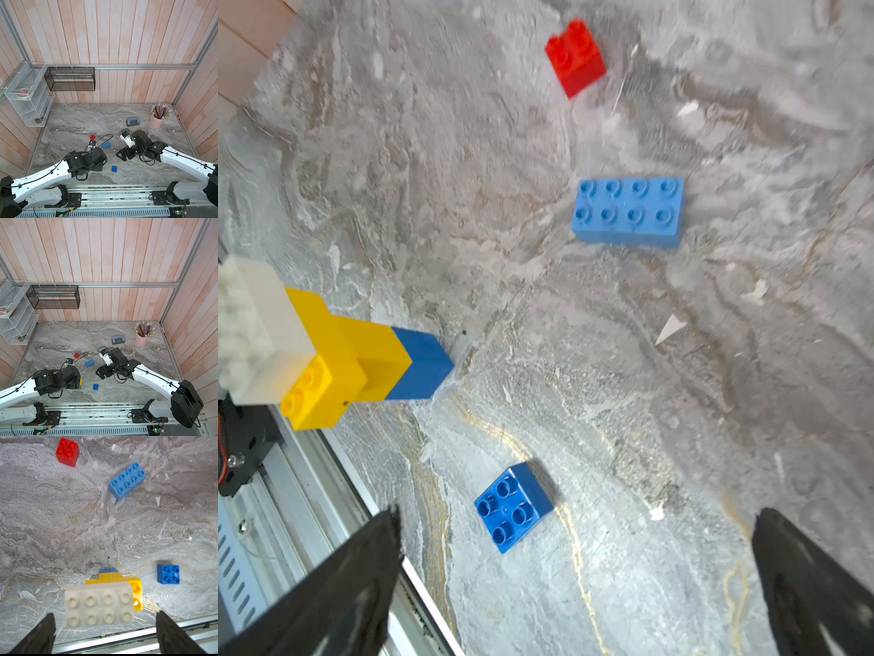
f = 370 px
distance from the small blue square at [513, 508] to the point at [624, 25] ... 12.4 inches
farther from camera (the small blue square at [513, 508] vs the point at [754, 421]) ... The small blue square at [513, 508]
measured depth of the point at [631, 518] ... 8.0 inches
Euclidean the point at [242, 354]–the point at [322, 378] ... 1.3 inches
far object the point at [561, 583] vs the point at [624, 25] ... The point at [624, 25]
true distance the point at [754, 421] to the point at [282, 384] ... 9.1 inches
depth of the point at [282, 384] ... 7.1 inches
